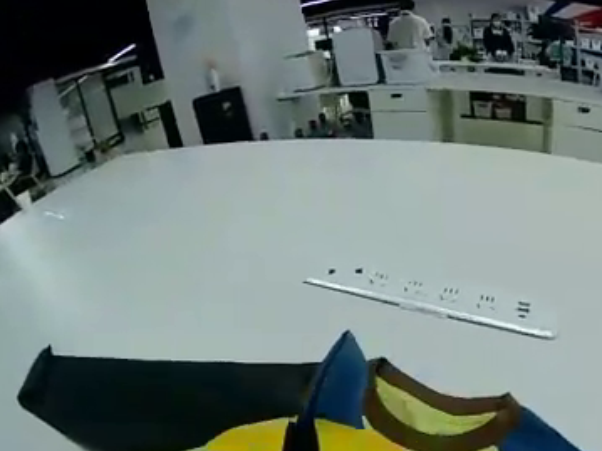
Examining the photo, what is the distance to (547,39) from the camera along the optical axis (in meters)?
3.632

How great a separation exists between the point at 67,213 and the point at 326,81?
6.545 ft

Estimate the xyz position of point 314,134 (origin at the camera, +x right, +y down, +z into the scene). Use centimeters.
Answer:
(10.6, -70.8, 270.9)

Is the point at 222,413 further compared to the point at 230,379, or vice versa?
the point at 230,379

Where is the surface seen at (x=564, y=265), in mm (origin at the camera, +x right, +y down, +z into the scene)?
(322, 42, 344)

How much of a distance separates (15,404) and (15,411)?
0.45 inches

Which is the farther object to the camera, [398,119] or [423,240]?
[398,119]

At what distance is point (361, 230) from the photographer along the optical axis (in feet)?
1.665

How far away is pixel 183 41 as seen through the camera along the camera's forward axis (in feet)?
8.360

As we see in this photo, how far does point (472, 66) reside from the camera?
3526 mm

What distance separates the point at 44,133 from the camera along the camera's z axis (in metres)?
4.323

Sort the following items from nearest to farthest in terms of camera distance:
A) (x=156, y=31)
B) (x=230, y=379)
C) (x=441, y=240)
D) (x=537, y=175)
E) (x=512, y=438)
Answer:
(x=512, y=438) → (x=230, y=379) → (x=441, y=240) → (x=537, y=175) → (x=156, y=31)

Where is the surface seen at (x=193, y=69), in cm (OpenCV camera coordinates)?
(-86.3, -129.2, 261.4)

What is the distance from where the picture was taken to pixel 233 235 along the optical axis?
1.864ft

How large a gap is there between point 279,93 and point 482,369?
2704mm

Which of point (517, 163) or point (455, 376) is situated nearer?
point (455, 376)

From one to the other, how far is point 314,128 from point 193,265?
2.412m

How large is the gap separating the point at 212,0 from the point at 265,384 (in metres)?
2.792

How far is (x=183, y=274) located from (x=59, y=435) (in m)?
0.287

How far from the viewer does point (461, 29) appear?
4.506m

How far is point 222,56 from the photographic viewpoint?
2.438m

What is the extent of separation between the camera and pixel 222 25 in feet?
7.601

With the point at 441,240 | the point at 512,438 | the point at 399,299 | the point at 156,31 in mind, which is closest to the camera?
the point at 512,438
